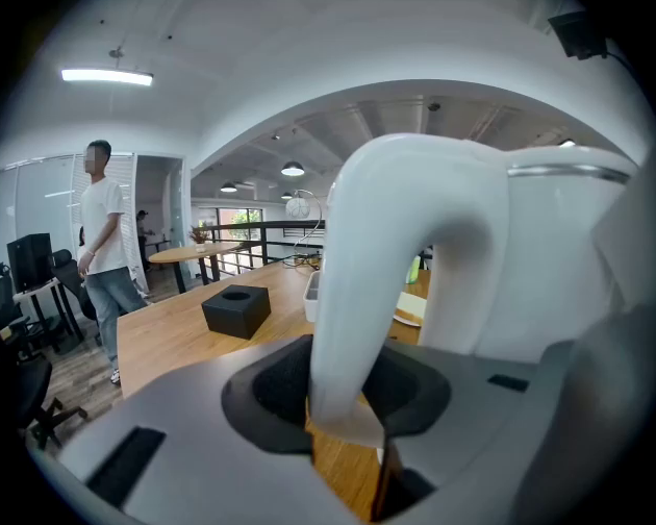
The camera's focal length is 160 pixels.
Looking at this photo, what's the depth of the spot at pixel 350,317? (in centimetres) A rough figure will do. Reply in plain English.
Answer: The camera is separated from the spot at pixel 350,317 by 6 centimetres.
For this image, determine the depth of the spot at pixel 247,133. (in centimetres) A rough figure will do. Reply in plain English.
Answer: The spot at pixel 247,133 is at a depth of 152 centimetres.
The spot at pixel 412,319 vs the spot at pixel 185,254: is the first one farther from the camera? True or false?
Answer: False
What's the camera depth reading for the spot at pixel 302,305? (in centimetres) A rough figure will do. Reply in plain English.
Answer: The depth at the spot at pixel 302,305 is 43 centimetres.
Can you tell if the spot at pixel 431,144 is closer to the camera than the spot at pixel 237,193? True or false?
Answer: True
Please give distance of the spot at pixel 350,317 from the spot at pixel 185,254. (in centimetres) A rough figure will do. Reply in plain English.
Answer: The spot at pixel 185,254 lies at a distance from the spot at pixel 350,317 of about 168 centimetres.
